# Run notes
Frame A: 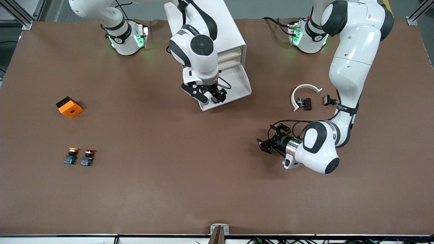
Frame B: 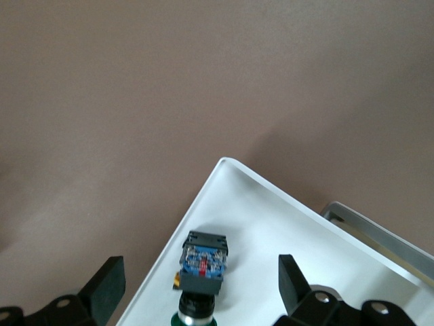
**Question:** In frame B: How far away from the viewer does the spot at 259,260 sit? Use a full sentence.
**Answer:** The depth at the spot at 259,260 is 0.230 m.

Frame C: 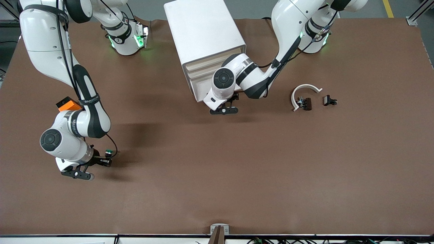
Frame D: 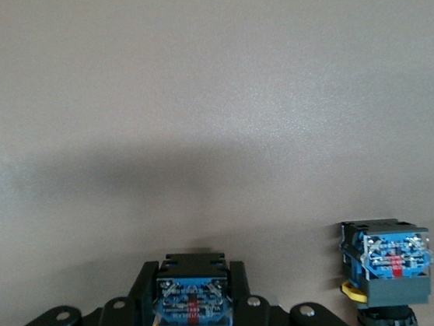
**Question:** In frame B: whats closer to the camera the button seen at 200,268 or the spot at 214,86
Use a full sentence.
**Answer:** Of the button seen at 200,268 and the spot at 214,86, the lower depth value goes to the button seen at 200,268.

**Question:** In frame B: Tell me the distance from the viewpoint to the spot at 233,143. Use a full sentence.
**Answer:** The spot at 233,143 sits 0.296 m from the camera.

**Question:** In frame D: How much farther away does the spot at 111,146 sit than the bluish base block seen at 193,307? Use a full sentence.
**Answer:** The spot at 111,146 is farther from the camera than the bluish base block seen at 193,307 by 0.035 m.

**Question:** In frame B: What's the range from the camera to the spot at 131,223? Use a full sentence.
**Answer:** The camera sees the spot at 131,223 at a depth of 0.310 m.

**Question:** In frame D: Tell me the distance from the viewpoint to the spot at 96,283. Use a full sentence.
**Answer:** The z-distance from the camera to the spot at 96,283 is 0.177 m.

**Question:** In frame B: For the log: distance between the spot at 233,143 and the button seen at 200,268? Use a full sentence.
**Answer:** A straight line from the spot at 233,143 to the button seen at 200,268 would be 0.143 m long.

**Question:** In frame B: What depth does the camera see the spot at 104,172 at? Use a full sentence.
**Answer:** The spot at 104,172 is at a depth of 0.302 m.

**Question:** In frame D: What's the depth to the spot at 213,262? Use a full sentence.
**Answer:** The spot at 213,262 has a depth from the camera of 0.154 m.

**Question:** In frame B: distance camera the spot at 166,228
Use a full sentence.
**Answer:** The image puts the spot at 166,228 at a depth of 0.310 m.

